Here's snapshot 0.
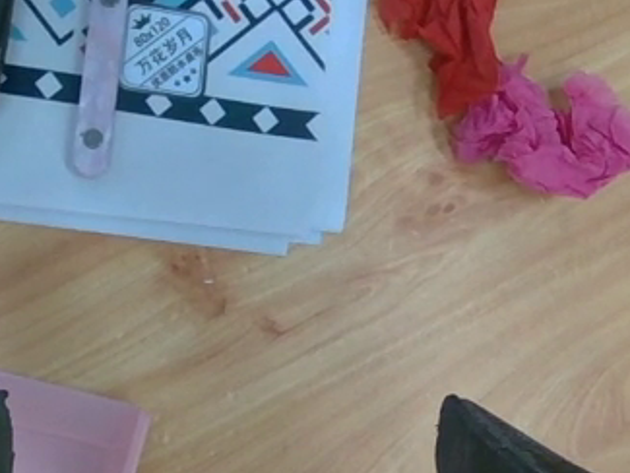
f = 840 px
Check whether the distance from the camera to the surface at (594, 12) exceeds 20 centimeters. Yes.
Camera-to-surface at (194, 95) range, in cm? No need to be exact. 28 centimeters.
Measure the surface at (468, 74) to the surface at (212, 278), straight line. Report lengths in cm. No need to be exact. 11 centimeters.
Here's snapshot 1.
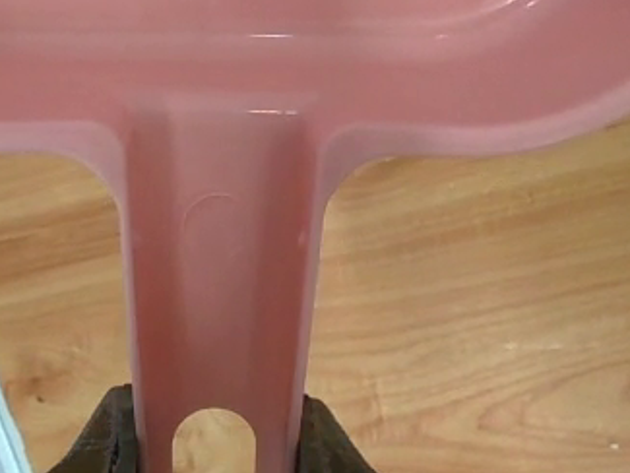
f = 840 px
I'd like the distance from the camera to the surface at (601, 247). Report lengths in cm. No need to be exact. 24 centimeters.
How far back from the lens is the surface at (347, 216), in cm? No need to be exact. 26 centimeters.
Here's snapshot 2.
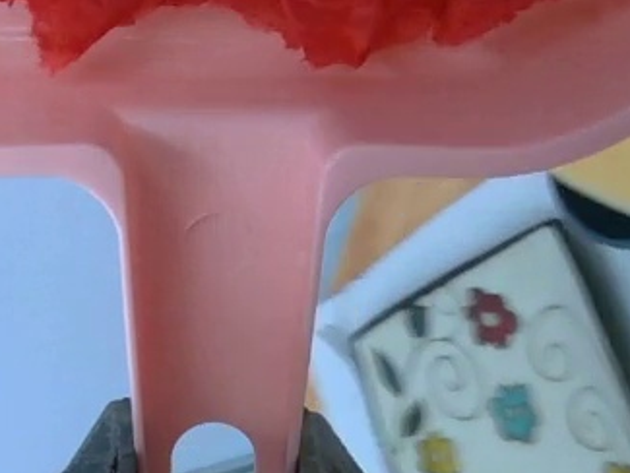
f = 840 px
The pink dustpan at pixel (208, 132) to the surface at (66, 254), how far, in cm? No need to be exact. 47 centimeters.
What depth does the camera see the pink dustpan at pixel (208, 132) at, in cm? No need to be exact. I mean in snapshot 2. 10 centimeters.
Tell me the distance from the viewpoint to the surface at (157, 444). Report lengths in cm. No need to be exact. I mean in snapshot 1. 12 centimeters.
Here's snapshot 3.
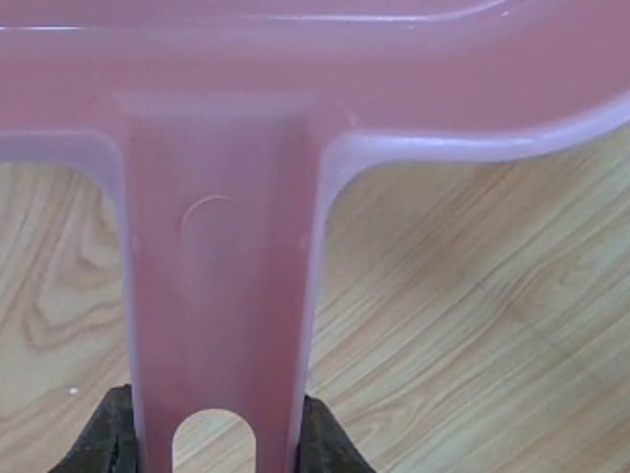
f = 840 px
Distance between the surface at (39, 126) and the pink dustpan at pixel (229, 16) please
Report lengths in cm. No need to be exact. 4 centimeters.
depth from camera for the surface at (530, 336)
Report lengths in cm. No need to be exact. 20 centimeters.
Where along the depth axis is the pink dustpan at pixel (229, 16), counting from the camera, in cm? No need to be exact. 13 centimeters.
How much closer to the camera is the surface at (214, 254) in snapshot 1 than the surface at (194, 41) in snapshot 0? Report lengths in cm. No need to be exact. 18 centimeters.
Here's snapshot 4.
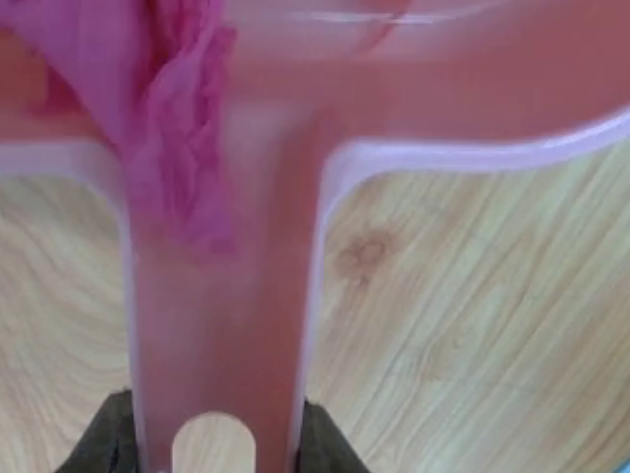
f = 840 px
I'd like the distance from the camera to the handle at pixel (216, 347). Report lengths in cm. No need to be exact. 12 centimeters.
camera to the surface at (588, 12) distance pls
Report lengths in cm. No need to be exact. 12 centimeters.
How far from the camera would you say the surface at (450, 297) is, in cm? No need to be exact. 20 centimeters.
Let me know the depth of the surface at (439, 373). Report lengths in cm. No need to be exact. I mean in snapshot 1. 26 centimeters.
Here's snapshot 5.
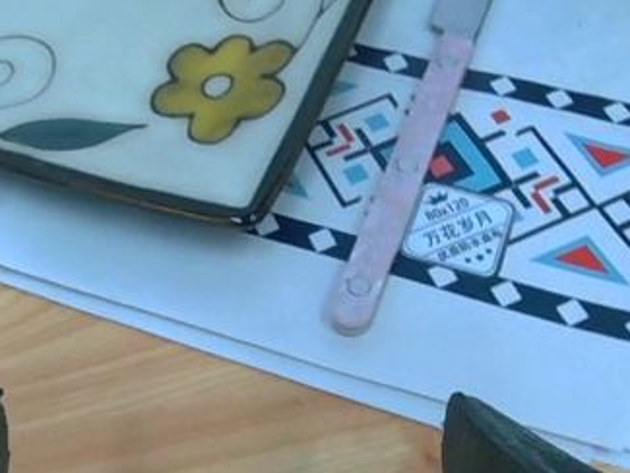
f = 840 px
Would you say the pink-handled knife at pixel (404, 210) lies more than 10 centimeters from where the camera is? Yes.
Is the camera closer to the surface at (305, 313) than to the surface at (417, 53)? Yes.
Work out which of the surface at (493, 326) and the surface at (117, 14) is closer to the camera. The surface at (493, 326).
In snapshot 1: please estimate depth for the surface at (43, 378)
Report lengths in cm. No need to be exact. 31 centimeters.
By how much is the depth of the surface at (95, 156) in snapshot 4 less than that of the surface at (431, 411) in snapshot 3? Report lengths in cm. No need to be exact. 11 centimeters.
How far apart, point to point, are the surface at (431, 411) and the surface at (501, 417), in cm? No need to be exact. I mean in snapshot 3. 2 centimeters.
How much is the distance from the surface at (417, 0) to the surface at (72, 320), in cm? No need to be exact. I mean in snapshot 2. 52 centimeters.
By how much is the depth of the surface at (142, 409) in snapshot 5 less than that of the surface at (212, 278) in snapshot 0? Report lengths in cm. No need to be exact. 6 centimeters.
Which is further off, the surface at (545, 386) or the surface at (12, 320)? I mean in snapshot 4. The surface at (545, 386).
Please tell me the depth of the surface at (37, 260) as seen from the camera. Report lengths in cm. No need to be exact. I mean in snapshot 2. 54 centimeters.
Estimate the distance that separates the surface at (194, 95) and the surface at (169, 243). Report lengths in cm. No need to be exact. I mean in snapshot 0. 5 centimeters.
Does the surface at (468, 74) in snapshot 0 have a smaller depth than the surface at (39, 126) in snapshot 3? No.
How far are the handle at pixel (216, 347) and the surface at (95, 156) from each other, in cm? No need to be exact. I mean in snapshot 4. 3 centimeters.
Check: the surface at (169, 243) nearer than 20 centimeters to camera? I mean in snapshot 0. No.
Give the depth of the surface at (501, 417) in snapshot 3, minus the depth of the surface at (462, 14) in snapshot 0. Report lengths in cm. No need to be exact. -7 centimeters.
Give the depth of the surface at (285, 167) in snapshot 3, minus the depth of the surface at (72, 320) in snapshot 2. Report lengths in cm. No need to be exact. -48 centimeters.
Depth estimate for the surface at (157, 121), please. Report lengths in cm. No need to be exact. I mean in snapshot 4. 11 centimeters.
